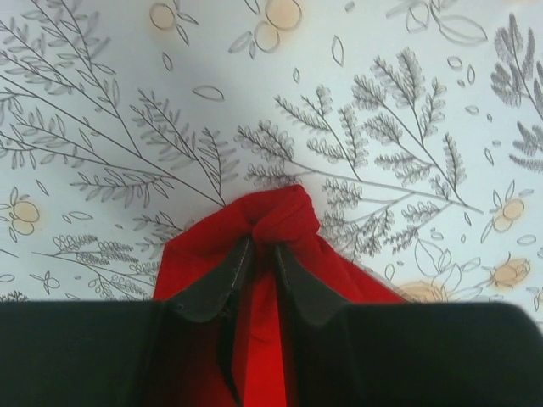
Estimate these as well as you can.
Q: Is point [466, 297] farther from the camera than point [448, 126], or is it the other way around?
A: point [466, 297]
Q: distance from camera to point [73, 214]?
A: about 14.1 cm
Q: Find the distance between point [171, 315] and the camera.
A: about 4.0 cm
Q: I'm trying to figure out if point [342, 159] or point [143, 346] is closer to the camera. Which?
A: point [143, 346]
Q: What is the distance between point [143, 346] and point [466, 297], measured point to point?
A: about 19.1 cm
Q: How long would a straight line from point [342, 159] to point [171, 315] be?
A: about 11.5 cm
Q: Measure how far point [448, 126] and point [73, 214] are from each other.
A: about 16.3 cm
